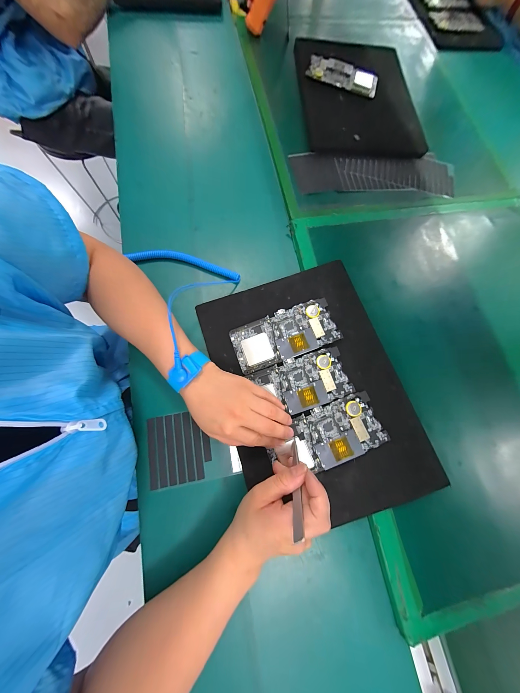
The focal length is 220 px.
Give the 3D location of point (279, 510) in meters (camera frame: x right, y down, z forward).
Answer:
(0.018, 0.156, 0.210)

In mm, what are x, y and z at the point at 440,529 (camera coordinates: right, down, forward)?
(471, 478, 575)

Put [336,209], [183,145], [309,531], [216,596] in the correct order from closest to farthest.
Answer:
1. [309,531]
2. [216,596]
3. [336,209]
4. [183,145]

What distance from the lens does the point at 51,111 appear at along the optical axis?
58.7cm

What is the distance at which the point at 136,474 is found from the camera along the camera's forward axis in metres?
0.30

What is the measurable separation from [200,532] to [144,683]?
0.11m

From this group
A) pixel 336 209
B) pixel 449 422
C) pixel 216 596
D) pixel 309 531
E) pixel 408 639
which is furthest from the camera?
pixel 449 422

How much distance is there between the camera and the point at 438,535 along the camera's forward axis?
0.57 metres

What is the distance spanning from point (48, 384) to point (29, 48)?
88.6cm

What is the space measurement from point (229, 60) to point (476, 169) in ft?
2.82

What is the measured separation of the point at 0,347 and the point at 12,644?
0.20 m

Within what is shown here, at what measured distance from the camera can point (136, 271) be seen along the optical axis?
0.30m

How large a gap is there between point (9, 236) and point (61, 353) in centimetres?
10.6

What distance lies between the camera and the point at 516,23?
0.52 meters

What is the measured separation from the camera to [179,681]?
20.1cm

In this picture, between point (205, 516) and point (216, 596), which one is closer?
point (216, 596)

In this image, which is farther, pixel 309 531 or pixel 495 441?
pixel 495 441

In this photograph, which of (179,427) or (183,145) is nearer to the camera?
(179,427)

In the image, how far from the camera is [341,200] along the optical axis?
40.5cm

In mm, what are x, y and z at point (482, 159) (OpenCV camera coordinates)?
(736, -618, 730)

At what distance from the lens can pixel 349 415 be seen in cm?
30.0

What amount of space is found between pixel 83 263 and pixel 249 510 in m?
0.33

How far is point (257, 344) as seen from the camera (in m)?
0.41
